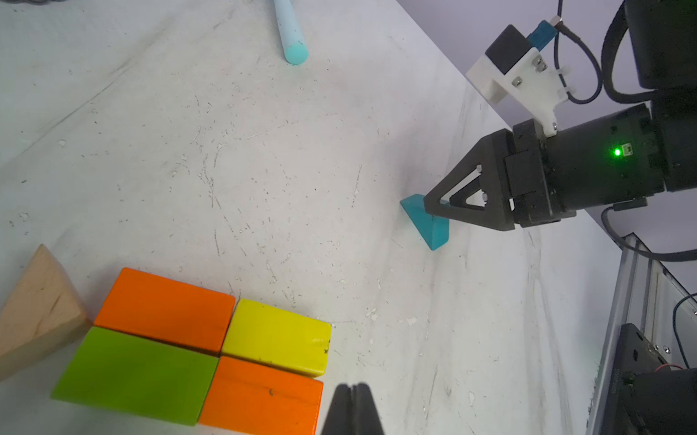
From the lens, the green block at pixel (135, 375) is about 144 mm away.
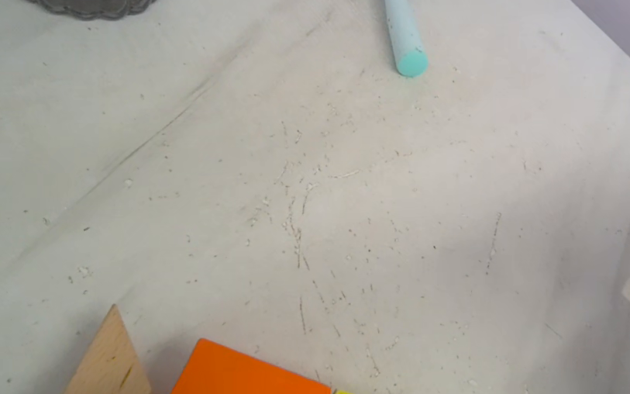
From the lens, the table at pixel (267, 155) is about 347 mm away.
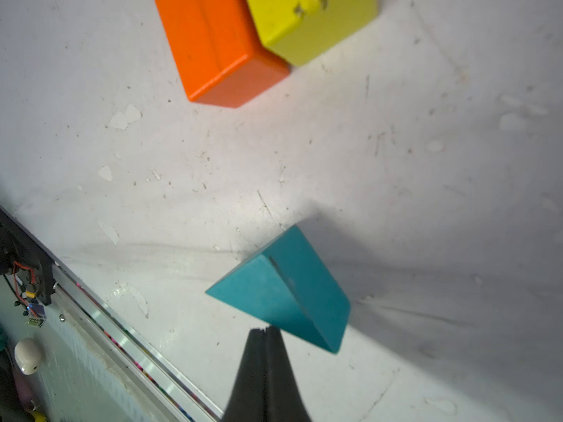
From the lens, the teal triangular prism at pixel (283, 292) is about 85 mm away.
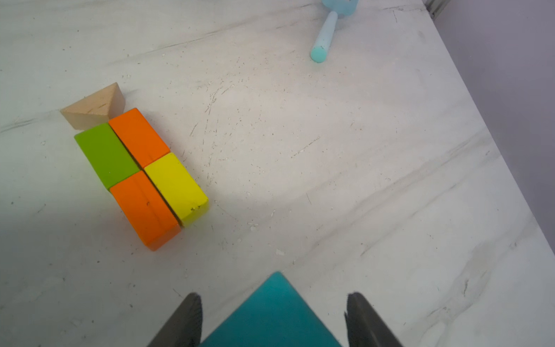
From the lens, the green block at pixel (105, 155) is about 216 mm away.
